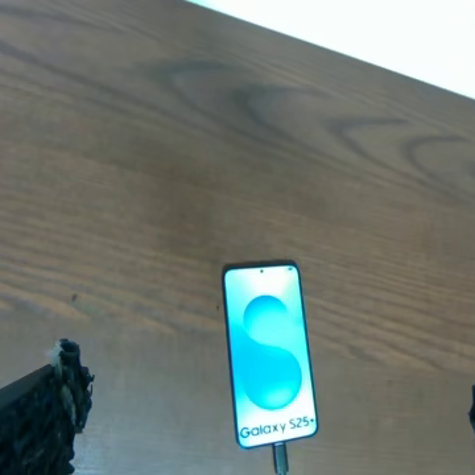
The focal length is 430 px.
Question: Measure the width of the phone at (273,395) from the image.
Answer: 7.3 cm

Question: So how long's the phone at (273,395)?
Answer: 16.0 cm

Question: How far into the scene is the phone at (273,395), counting from the camera?
Answer: 38.3 cm

